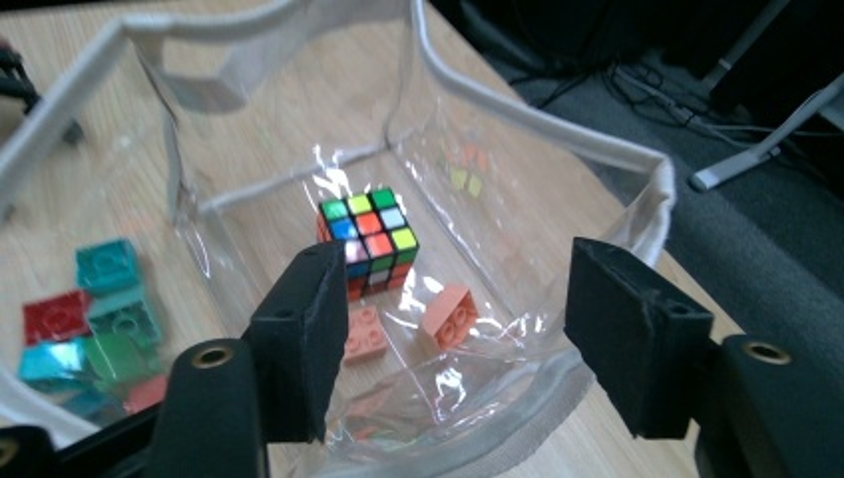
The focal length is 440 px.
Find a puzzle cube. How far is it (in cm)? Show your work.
Pixel: (361, 220)
Edge pixels: (347, 198), (392, 287)
Span in the image = sqrt((392 - 347)^2 + (287 - 198)^2) = 100 px
Real span ≈ 7.5 cm
Depth = focal length * real span / span in the image = 440 * 7.5 / 100 = 33.0 cm
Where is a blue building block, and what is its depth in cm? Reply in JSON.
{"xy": [106, 261], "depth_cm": 28.9}
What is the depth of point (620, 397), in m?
0.079
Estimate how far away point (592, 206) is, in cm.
43.4
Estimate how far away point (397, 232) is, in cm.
30.1
